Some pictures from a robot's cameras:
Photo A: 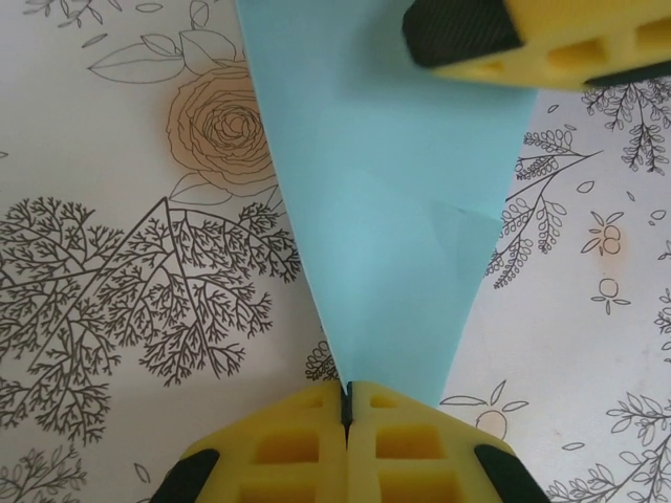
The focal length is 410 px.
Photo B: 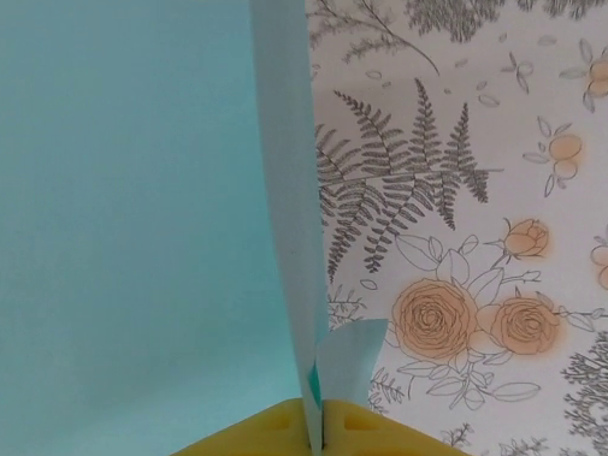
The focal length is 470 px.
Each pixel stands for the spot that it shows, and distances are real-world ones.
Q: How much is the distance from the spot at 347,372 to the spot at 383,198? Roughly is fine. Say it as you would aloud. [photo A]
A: Two inches.
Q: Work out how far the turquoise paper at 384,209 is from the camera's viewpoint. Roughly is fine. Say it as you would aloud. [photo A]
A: Four inches.
